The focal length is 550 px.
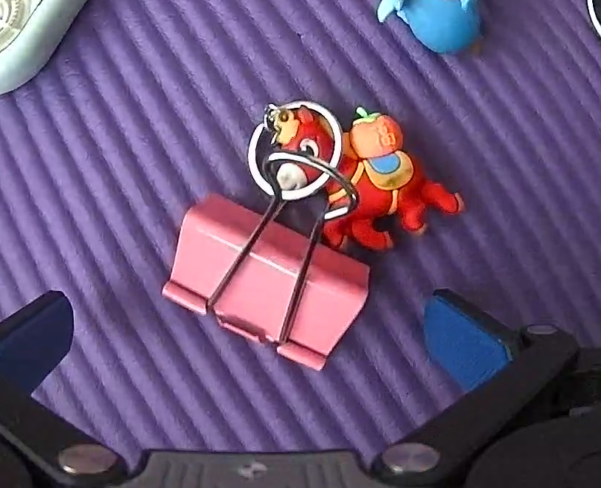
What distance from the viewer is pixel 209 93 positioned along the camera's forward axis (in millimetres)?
166

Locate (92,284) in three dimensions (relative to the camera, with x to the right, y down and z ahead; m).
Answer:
(-0.062, 0.014, 0.160)

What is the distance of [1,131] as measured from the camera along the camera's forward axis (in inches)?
6.36

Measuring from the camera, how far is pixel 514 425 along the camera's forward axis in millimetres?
72

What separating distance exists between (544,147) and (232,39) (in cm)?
10.9

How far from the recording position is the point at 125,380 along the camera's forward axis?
158mm

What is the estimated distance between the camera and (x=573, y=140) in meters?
0.170

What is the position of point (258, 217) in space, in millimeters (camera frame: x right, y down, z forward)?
(-11, -7, 151)

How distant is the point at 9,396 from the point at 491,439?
2.74 inches

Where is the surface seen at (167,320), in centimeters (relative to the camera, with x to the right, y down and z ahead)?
(-3.9, 2.3, 16.0)

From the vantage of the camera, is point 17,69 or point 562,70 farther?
point 562,70

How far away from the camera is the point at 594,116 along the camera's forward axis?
0.172 meters

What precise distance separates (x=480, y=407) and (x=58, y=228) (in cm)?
13.5

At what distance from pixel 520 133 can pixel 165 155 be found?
114 mm

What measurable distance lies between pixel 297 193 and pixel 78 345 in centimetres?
8.1

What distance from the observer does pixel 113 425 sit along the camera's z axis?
0.157 metres

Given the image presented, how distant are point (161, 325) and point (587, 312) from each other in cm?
13.6

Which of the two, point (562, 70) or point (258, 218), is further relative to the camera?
point (562, 70)

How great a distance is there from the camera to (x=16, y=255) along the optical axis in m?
0.159

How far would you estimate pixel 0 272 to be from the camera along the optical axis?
158 millimetres
